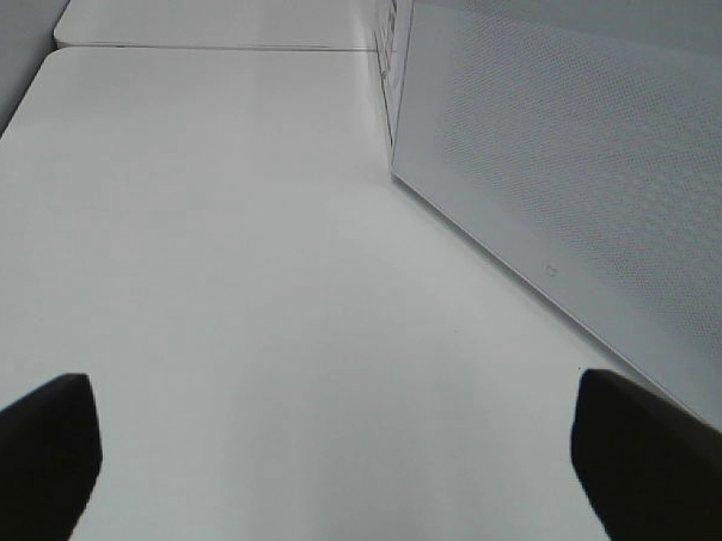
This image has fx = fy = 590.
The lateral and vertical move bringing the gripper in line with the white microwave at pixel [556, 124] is 137 millimetres to the right and 22 millimetres up.
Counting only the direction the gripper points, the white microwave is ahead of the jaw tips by 262 millimetres.
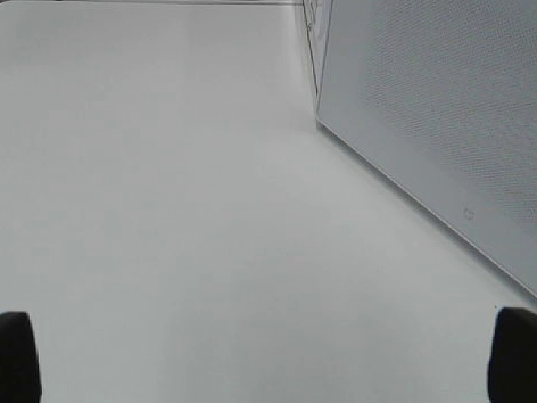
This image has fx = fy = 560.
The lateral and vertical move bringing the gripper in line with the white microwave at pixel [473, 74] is 137 millimetres to the right and 22 millimetres up.
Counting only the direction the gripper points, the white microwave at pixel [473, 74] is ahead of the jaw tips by 262 millimetres.
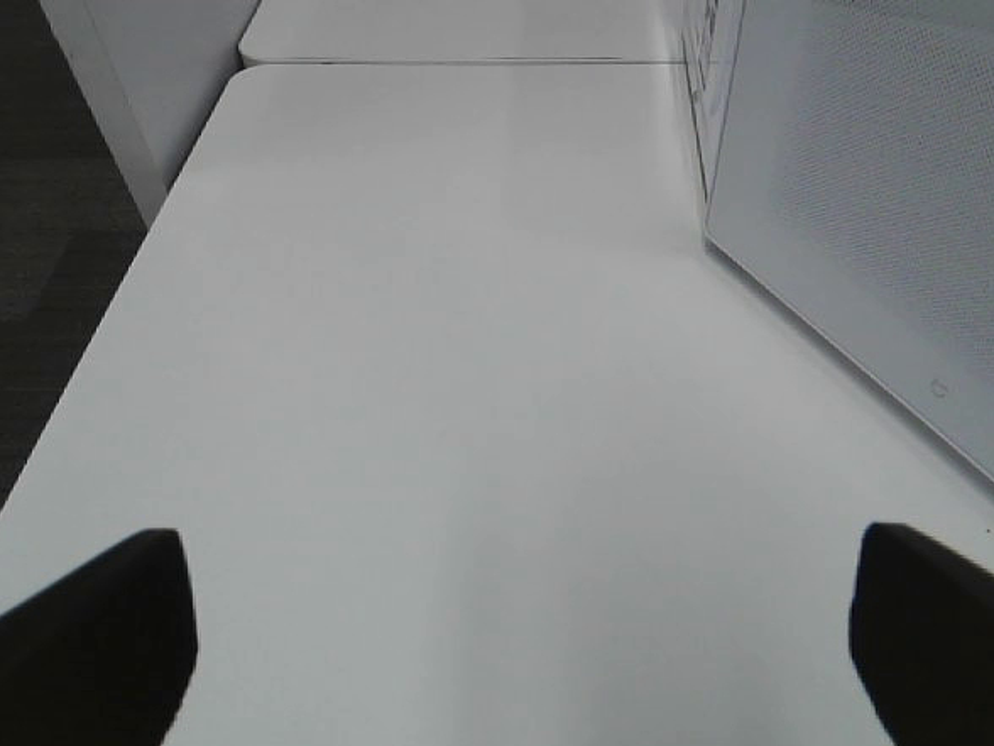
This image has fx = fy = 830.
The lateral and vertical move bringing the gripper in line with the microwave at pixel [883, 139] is 162 millimetres to the right and 35 millimetres up.
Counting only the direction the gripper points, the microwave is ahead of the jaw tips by 279 millimetres.
